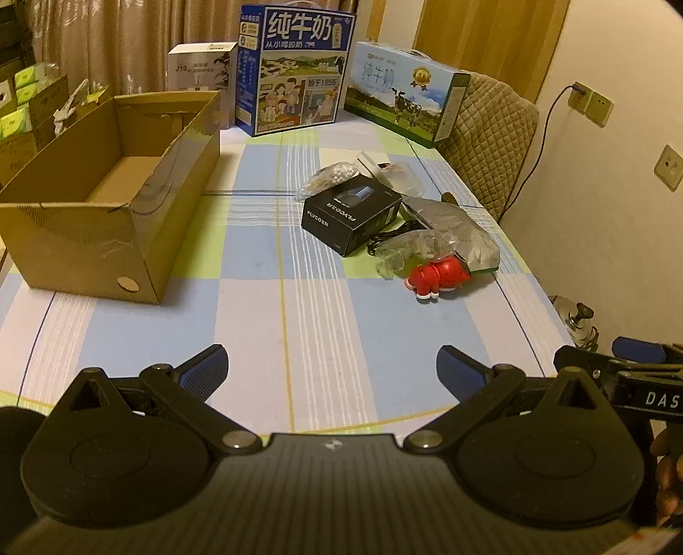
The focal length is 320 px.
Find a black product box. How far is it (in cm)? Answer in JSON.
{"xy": [359, 207], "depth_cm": 41.4}
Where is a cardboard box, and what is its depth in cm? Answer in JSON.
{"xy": [96, 216], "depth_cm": 21.6}
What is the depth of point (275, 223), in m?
0.432
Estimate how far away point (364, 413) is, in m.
0.269
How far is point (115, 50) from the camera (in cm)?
108.4
